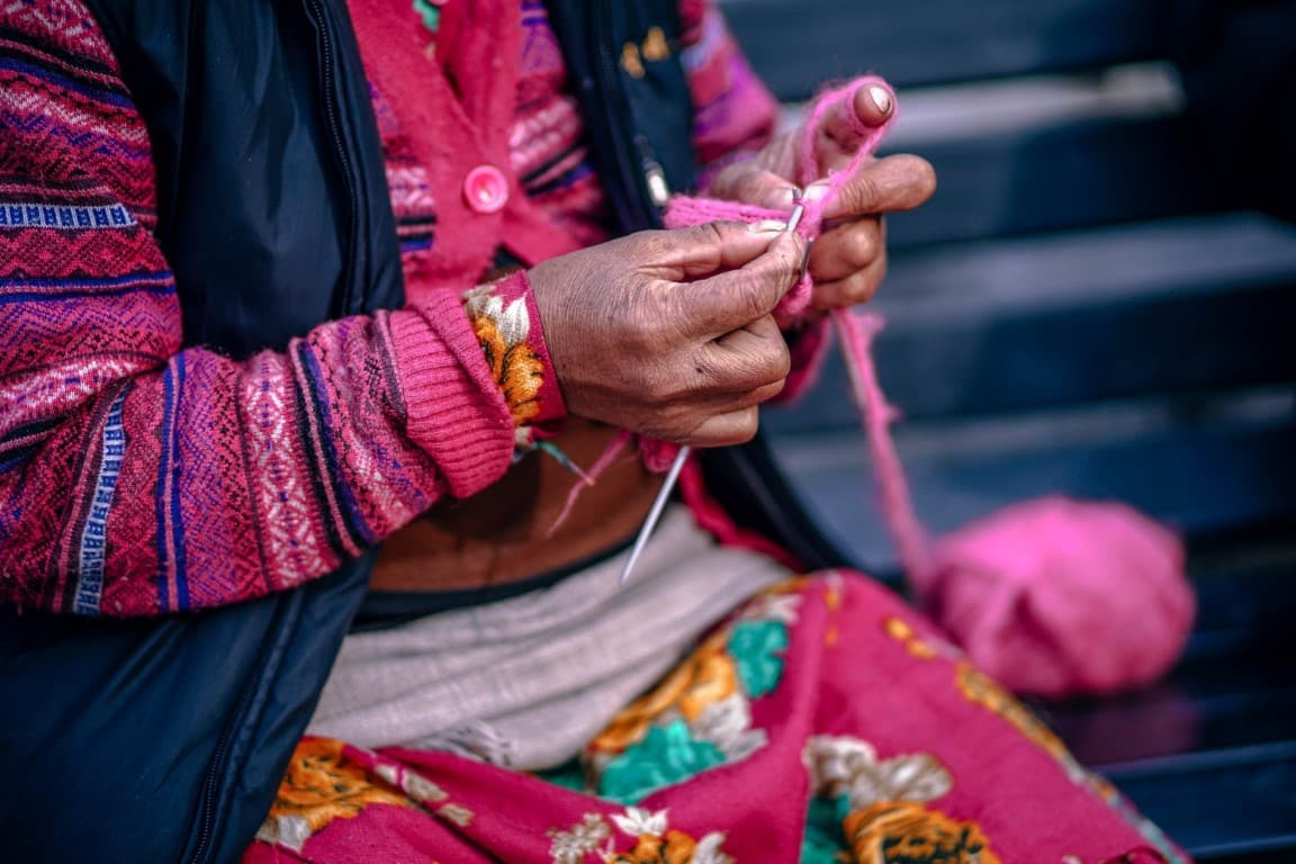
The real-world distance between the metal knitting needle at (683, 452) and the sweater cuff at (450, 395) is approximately 4.7 inches.
